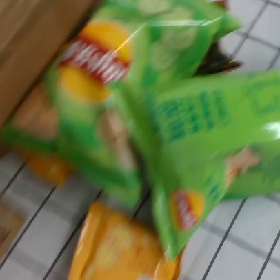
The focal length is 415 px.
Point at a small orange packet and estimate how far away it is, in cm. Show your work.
Location: (121, 256)
Edges: (76, 245), (177, 278)
Apparent span = √((177 - 76)² + (278 - 245)²) = 106 px
Physical span ≈ 8.4 cm
Depth = focal length × physical span / apparent span = 415 × 8.4 / 106 = 32.9 cm
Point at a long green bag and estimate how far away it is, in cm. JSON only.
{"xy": [258, 132], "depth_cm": 30.1}
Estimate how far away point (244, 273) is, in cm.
34.2
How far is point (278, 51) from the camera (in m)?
0.423
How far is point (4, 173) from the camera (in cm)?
38.8
